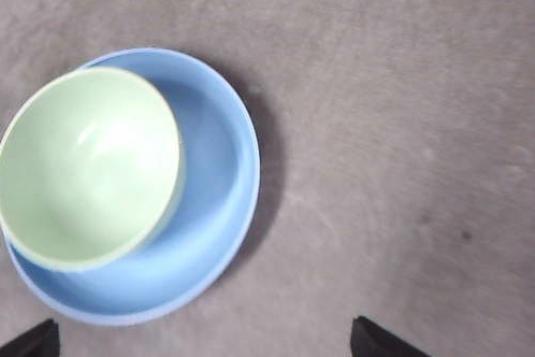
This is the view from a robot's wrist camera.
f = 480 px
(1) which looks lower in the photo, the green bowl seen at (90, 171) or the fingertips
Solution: the fingertips
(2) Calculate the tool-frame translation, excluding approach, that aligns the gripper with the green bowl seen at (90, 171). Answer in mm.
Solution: left 86, then down 26
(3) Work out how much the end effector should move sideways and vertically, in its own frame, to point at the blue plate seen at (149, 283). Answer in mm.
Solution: left 39, then down 90
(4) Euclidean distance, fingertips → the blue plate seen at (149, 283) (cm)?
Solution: 21.4
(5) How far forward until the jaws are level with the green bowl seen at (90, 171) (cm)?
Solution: 24.4
